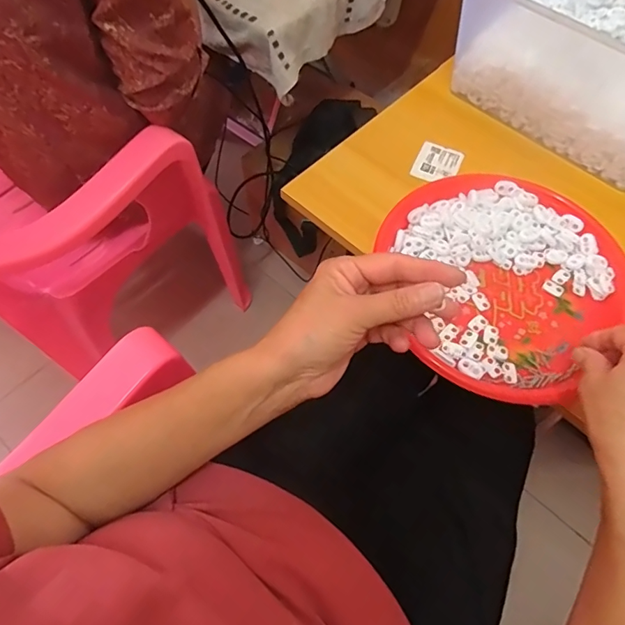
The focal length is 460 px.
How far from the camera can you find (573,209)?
475 millimetres

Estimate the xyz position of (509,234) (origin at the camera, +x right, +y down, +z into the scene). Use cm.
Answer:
(19.8, -7.9, 47.0)

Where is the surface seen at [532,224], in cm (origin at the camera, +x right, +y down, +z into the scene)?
(22.4, -9.0, 47.5)

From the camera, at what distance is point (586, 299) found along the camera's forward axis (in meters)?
0.456

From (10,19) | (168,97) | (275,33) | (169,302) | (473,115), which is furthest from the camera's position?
(169,302)

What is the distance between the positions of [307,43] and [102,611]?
2.364ft

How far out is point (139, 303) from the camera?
1.007 meters

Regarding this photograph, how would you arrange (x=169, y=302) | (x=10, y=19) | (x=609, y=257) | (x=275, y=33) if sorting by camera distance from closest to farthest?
(x=10, y=19)
(x=609, y=257)
(x=275, y=33)
(x=169, y=302)

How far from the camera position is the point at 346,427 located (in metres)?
0.497

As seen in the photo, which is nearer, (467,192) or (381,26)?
(467,192)

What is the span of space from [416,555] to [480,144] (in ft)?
1.493

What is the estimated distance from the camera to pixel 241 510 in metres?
0.338

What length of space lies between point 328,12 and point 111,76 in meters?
0.371

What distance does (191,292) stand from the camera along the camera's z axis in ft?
3.355

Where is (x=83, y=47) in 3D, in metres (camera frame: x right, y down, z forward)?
(-0.223, -0.258, 0.436)

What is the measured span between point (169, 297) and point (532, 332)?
0.781 meters

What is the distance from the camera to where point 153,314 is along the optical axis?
102.0 centimetres

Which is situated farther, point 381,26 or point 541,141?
point 381,26

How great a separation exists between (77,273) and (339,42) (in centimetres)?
82.3

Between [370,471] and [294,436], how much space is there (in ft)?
0.283

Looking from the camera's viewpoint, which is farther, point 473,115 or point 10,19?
point 473,115

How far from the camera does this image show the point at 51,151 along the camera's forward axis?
51.8 centimetres

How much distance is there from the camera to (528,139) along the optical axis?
1.804 feet
